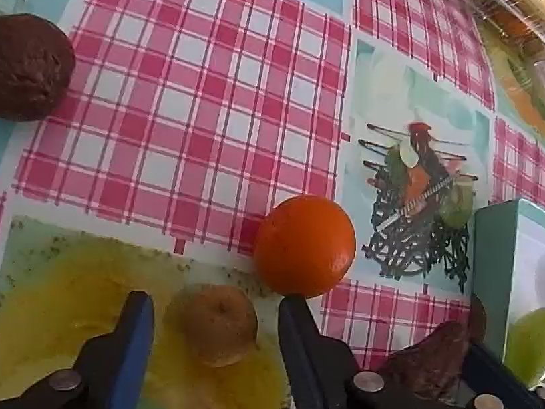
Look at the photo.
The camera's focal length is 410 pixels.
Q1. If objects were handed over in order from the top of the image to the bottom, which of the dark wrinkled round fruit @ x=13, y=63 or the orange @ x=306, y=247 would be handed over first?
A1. the dark wrinkled round fruit

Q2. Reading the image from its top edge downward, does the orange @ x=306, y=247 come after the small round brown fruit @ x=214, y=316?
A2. no

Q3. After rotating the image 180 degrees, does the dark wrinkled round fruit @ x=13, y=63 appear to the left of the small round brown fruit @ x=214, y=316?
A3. no

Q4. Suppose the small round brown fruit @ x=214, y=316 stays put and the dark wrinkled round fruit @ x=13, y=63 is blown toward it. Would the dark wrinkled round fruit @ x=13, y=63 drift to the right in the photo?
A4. yes

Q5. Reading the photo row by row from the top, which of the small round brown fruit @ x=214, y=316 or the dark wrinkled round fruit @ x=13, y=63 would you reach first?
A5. the dark wrinkled round fruit

